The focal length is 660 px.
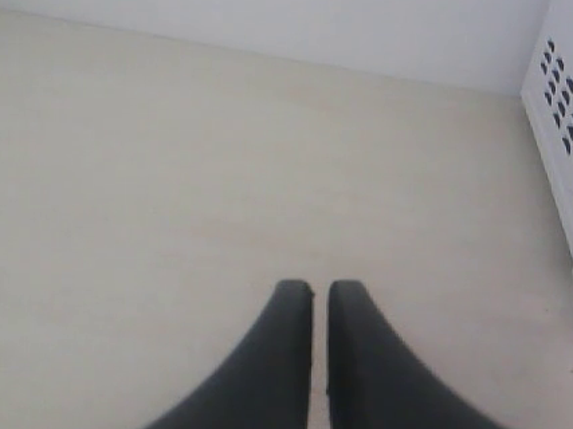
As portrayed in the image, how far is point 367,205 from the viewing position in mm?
485

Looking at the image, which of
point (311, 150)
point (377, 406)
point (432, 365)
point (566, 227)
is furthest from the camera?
point (311, 150)

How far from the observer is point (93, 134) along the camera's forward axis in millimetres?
532

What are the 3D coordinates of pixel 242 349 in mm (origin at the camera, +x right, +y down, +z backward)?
(-6, 18, -90)

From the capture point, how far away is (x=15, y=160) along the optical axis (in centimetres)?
49.3

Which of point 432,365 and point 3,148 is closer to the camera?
point 432,365

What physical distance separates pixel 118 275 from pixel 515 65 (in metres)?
0.44

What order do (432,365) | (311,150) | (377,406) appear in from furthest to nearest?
(311,150)
(432,365)
(377,406)

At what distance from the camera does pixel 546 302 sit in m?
0.42

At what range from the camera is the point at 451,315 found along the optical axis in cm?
39.8

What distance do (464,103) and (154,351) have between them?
41.4 cm

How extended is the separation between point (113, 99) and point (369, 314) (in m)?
0.52

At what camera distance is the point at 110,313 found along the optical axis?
379mm

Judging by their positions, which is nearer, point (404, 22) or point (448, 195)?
point (448, 195)

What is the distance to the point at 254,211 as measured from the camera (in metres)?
0.47

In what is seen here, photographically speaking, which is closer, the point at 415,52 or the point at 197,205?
the point at 197,205

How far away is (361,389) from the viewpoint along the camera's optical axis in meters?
0.08

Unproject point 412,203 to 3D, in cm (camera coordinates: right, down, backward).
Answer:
(9.5, -0.9, -49.4)

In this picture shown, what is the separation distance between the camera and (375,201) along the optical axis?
1.610 ft

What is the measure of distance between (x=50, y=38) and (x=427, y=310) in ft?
1.58

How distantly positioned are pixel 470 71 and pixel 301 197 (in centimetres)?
27.3

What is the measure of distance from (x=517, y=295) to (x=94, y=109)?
1.214 ft

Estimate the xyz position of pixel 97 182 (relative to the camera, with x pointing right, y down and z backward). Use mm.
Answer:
(-134, -23, -479)
